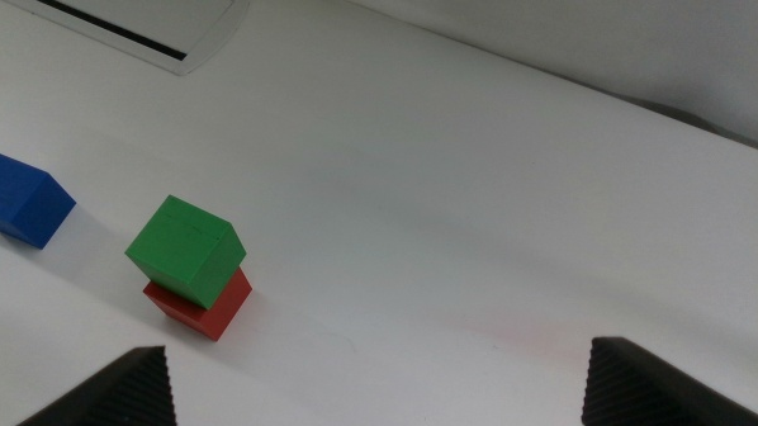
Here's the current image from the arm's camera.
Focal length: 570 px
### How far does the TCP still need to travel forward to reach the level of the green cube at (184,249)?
0.250m forward.

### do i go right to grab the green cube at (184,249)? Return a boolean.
false

